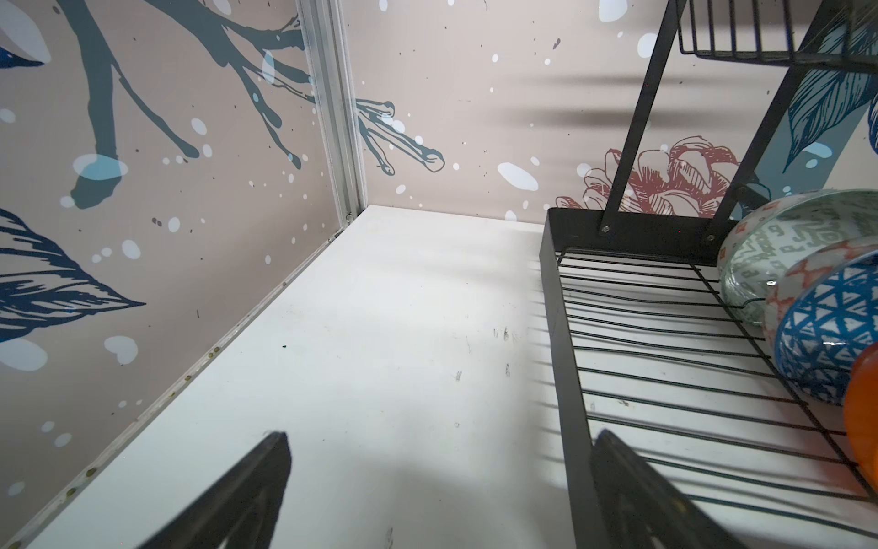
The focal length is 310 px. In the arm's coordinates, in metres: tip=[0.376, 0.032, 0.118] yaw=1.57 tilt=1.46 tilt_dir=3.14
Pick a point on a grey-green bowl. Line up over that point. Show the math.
Grey-green bowl: at (778, 247)
Spot straight below the gripper: below the picture
Gap right in the picture ~ 0.271 m
Gap up in the picture ~ 0.154 m
Picture right, in the arm's axes = (cos(yaw), sin(yaw)) = (cos(1.57), sin(1.57)) = (0.001, 1.000)
Picture up, in the arm's axes = (-sin(yaw), cos(yaw)) = (-1.000, 0.001)
Move = gap right * picture right + gap up * picture up = 0.271 * (0.001, 1.000) + 0.154 * (-1.000, 0.001) = (-0.154, 0.271) m
New position = tip + move = (0.376, 0.032) + (-0.154, 0.271) = (0.222, 0.303) m
Distance to move = sqrt((-0.154)**2 + 0.271**2) = 0.312 m
Lined up before the move (within 0.02 m)? 0.312 >= 0.02, so no
